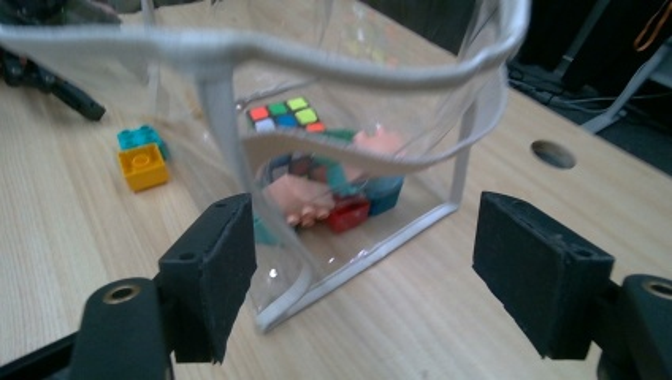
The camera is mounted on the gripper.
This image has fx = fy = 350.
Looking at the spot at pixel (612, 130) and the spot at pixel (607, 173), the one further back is the spot at pixel (612, 130).
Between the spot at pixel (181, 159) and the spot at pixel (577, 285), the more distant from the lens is the spot at pixel (181, 159).
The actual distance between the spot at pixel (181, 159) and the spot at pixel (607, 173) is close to 0.45 m.
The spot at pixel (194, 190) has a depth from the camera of 0.30 m.
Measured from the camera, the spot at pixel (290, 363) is 0.21 m away.
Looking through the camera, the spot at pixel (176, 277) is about 0.06 m away.
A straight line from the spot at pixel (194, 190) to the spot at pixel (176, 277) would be 0.25 m long.
